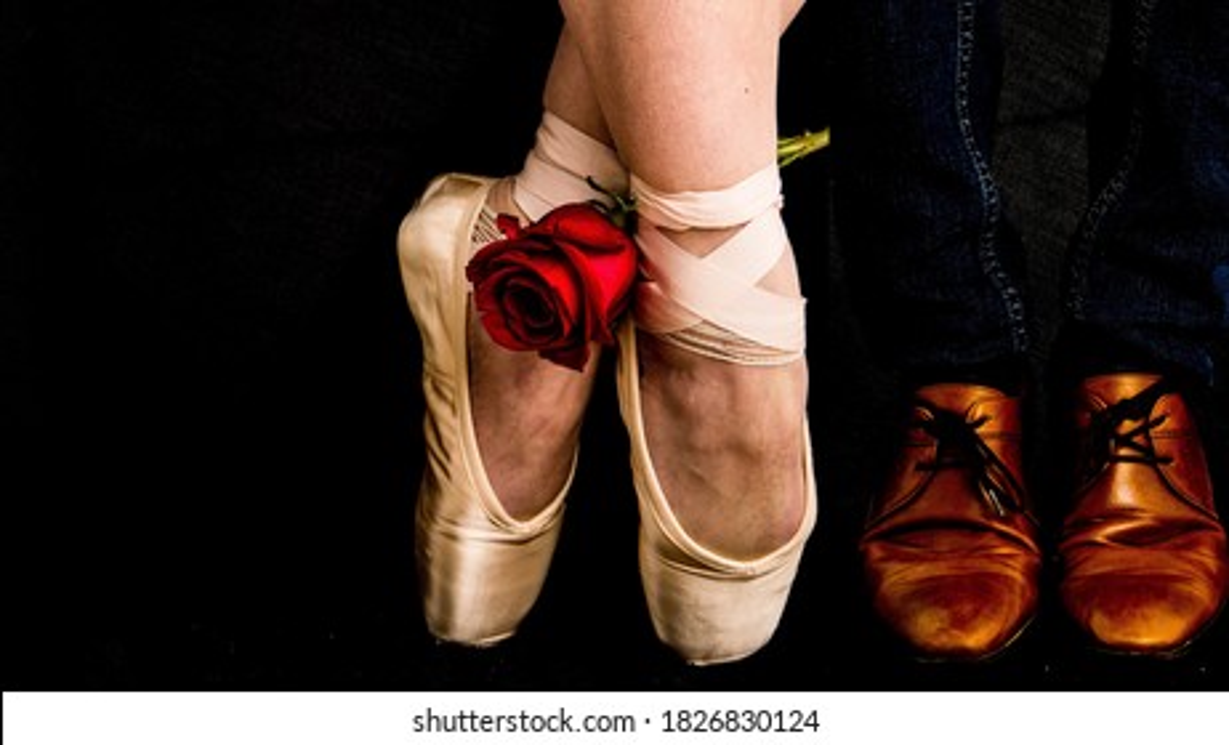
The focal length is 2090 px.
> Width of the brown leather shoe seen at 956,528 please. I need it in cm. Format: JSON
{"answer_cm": 9.4}
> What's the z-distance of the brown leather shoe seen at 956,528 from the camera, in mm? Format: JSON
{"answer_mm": 1177}
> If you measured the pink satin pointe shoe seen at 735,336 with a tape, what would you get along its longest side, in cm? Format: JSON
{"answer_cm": 24.2}
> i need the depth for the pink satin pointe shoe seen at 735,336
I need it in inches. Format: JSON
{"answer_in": 42.0}
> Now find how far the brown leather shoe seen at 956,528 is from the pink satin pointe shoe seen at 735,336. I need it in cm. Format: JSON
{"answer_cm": 20.1}
